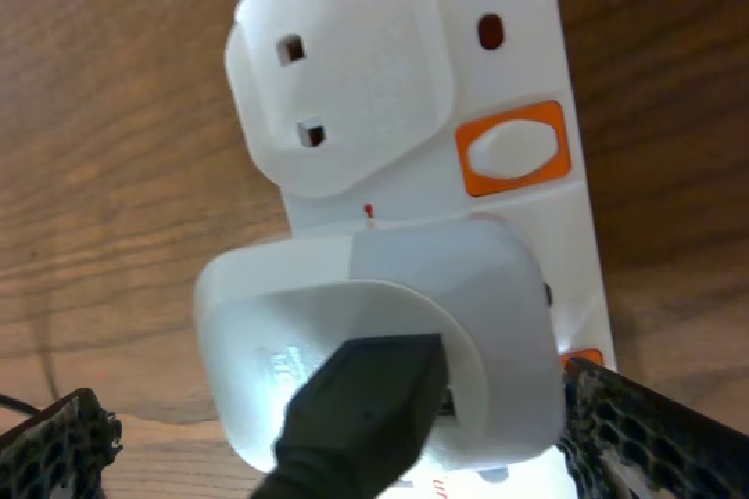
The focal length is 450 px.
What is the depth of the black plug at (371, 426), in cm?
5.3
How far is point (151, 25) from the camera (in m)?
0.142
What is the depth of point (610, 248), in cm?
11.0
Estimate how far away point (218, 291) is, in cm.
8.6
